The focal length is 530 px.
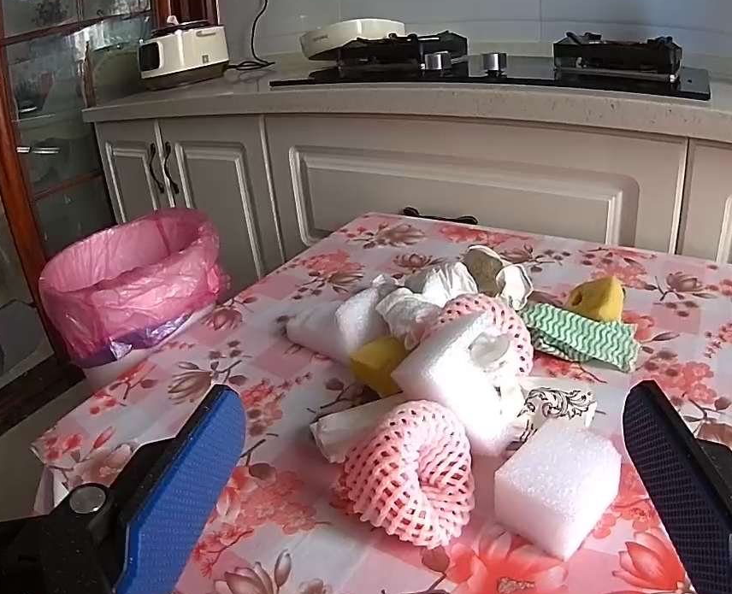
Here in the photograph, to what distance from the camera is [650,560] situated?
0.27 metres

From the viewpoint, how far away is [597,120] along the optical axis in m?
0.58

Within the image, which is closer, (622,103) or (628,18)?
(622,103)

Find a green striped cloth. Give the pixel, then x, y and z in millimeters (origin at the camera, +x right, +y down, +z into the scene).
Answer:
[582, 343], at (192, 44, 442)

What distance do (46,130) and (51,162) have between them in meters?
0.10

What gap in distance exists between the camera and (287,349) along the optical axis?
0.54 metres

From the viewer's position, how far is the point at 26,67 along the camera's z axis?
126.3 centimetres

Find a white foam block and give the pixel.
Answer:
(557, 479)

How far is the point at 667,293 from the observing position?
20.84 inches

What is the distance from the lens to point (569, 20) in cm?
103.2

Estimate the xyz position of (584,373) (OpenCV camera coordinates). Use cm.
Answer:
(19.3, 7.1, 44.1)

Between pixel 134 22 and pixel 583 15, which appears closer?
pixel 583 15

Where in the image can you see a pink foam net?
(411, 479)

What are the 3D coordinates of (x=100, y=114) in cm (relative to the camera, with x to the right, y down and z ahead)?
(-75.9, -48.4, 128.1)

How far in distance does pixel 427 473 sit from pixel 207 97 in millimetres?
912

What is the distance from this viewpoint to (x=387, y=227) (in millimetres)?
792

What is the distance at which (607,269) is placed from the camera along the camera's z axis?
598 mm

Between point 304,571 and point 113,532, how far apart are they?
10.63 inches

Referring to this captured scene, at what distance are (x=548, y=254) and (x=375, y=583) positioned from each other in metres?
0.49

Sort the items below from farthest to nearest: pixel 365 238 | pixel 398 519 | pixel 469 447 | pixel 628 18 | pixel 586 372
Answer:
pixel 628 18, pixel 365 238, pixel 586 372, pixel 469 447, pixel 398 519
